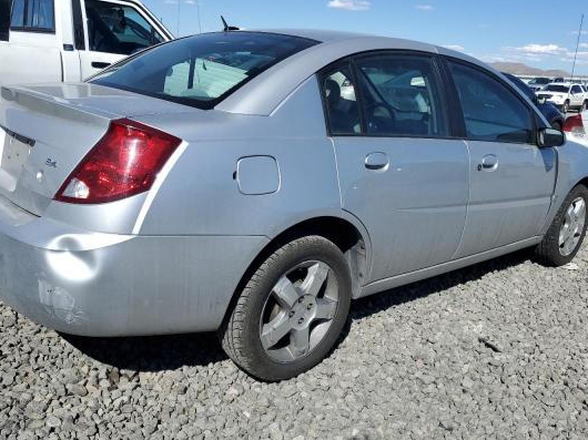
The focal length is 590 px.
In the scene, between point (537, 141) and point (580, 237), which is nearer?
point (537, 141)

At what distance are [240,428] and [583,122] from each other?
7.47m

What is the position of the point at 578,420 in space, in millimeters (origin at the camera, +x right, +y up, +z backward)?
(1331, -939, -2806)

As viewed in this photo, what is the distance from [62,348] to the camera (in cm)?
288

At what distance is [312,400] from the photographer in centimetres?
275

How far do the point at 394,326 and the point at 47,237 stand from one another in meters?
2.09

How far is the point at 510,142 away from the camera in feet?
12.5

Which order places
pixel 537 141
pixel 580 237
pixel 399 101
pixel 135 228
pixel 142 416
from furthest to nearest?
pixel 580 237, pixel 537 141, pixel 399 101, pixel 142 416, pixel 135 228

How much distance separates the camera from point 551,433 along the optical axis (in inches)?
106

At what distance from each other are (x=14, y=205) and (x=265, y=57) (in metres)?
1.33

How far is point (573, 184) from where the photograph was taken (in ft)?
14.7

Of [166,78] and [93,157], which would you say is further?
[166,78]

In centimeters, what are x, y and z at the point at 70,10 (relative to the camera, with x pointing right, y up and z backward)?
(-222, 208, -580)

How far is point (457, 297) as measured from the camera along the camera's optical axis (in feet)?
13.2

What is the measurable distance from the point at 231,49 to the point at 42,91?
3.15ft

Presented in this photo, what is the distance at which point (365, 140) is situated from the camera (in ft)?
9.43

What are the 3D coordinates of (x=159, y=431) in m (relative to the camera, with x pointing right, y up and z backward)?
(-0.55, -0.87, -2.44)

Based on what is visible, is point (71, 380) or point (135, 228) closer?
point (135, 228)

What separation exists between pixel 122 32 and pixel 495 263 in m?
4.38

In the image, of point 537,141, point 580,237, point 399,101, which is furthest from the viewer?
point 580,237

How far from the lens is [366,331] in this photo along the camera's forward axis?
3.40 m

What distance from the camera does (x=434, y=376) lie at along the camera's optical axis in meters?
3.05

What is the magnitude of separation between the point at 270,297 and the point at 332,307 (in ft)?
1.25
